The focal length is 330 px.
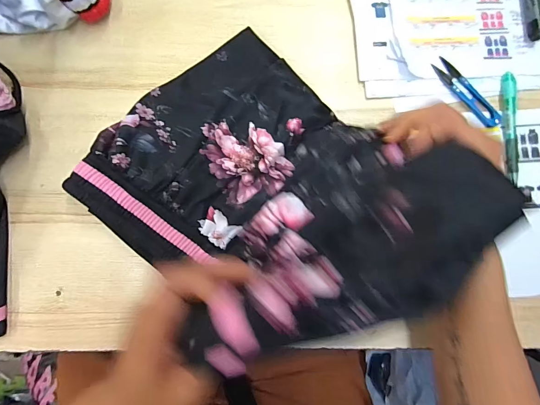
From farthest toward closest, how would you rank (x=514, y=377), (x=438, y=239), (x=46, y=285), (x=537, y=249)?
(x=537, y=249) → (x=46, y=285) → (x=514, y=377) → (x=438, y=239)

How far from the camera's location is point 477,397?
0.281 m

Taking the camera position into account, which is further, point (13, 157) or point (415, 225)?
point (13, 157)

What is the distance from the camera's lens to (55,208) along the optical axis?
1.165ft

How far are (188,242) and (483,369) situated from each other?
0.293 metres

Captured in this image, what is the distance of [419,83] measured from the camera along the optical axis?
1.261 feet

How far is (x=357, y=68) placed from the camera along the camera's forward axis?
383 mm

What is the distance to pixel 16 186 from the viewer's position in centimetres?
35.4

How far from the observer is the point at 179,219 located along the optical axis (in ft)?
1.103

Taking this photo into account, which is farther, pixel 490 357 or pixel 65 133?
pixel 65 133

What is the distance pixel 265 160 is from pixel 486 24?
0.323 meters

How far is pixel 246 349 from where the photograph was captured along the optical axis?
0.187m

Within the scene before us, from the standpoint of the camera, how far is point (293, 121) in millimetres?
337

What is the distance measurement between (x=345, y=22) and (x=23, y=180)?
1.326 feet

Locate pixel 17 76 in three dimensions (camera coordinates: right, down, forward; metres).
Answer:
(-0.277, -0.138, 0.361)

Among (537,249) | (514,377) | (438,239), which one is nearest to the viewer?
(438,239)

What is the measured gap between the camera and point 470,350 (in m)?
0.283

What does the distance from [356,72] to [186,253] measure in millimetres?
281

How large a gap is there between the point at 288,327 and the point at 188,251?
0.177 meters

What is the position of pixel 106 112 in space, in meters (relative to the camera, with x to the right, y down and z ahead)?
(-0.183, -0.101, 0.368)

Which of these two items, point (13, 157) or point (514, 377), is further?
point (13, 157)

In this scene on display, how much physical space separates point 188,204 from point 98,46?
21.3 cm

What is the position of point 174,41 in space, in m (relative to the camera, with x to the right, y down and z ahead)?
(-0.110, -0.186, 0.378)
